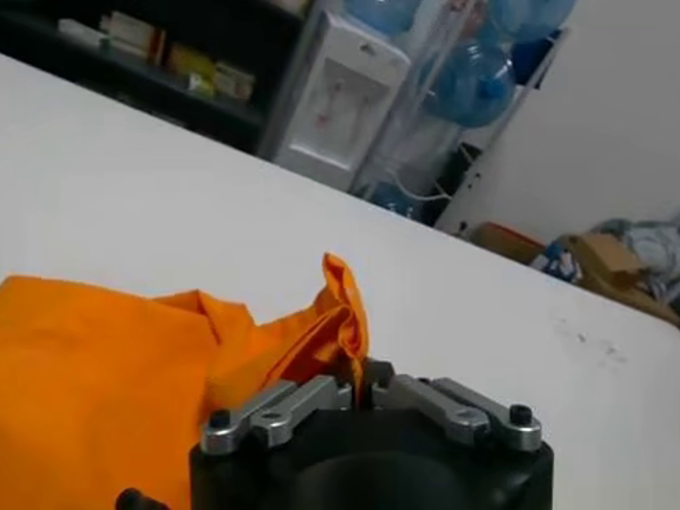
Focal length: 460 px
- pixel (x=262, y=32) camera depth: 67.3 inches
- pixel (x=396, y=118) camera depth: 77.5 inches
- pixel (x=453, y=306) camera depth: 20.8 inches
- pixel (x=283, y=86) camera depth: 62.4 inches
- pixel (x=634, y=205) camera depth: 91.4 inches
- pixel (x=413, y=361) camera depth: 16.4 inches
